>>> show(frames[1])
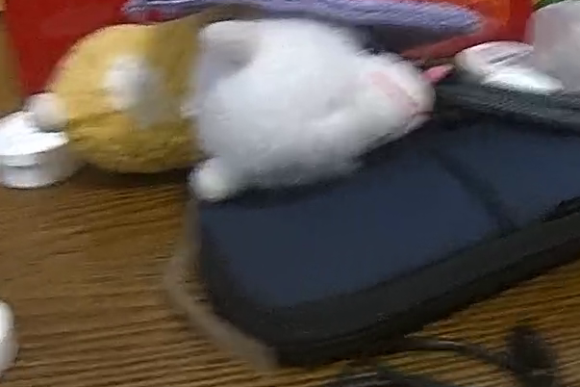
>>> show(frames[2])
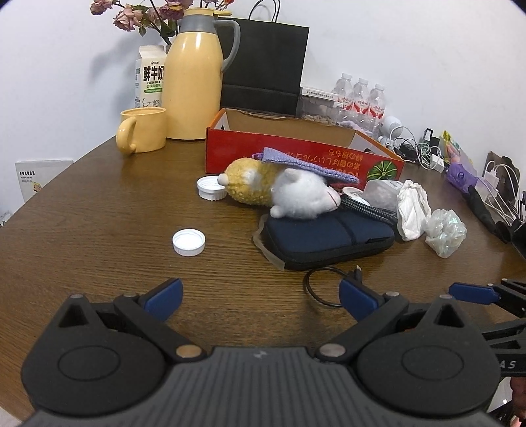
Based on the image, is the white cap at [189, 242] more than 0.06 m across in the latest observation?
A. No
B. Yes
A. No

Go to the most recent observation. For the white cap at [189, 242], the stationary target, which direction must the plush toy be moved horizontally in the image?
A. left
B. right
A. left

